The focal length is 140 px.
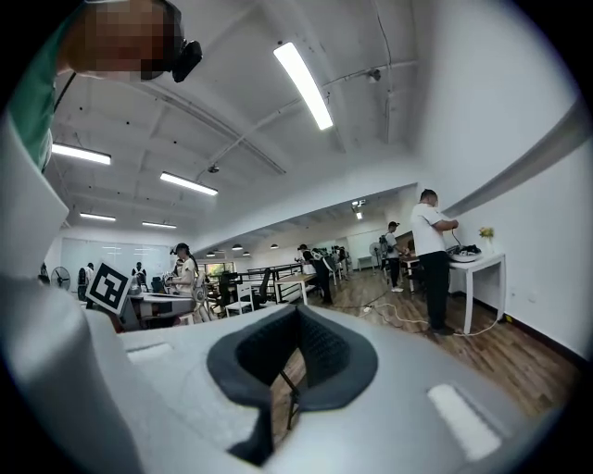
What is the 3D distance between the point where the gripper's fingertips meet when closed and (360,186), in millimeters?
3009

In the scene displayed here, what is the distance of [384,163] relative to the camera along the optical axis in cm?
240.2

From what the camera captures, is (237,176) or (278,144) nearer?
(278,144)

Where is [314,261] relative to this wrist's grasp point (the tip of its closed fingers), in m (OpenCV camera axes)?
(0.389, 0.574, 3.236)

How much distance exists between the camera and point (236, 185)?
12.735 ft

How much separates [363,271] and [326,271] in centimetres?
369.0

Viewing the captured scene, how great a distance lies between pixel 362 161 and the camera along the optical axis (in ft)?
8.591

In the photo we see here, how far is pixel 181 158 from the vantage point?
91.37 inches

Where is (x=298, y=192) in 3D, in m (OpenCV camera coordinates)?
(-0.002, -1.062, 3.262)

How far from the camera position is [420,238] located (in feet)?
4.581

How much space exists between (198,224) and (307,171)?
202.25 inches

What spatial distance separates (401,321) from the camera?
156.8 centimetres

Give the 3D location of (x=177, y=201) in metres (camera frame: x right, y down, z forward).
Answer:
(-4.180, -1.193, 3.807)

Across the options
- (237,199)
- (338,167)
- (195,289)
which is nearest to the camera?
(195,289)

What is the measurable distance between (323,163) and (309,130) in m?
0.866

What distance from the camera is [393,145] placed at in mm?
2315

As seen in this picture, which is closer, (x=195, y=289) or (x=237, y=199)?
(x=195, y=289)

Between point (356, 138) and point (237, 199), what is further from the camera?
point (237, 199)

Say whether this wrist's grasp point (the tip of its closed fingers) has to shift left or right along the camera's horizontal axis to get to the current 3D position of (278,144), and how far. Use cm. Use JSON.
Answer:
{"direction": "left", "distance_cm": 42.3}

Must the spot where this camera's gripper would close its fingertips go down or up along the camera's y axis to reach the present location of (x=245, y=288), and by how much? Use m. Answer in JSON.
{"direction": "down", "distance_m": 0.977}

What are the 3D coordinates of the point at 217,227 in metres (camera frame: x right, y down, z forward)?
(-2.951, -0.314, 4.593)

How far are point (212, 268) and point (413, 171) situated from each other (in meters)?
7.287

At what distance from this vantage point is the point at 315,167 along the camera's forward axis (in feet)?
10.197

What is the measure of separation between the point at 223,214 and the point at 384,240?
5.048 m

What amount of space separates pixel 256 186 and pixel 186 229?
3903mm

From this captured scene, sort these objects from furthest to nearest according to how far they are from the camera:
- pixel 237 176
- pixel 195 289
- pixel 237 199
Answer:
pixel 237 199 > pixel 237 176 > pixel 195 289

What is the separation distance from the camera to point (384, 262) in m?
3.250
